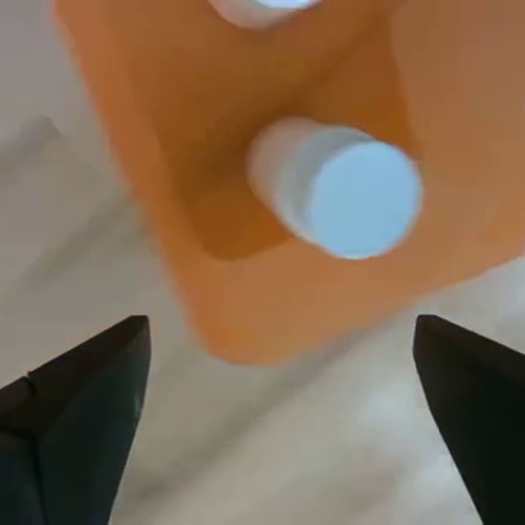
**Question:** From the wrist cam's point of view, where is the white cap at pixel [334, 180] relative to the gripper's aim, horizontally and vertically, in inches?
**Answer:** Go 0.5 in to the right and 1.2 in up.

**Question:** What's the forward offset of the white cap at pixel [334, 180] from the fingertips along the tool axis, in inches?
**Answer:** Still 1.5 in.

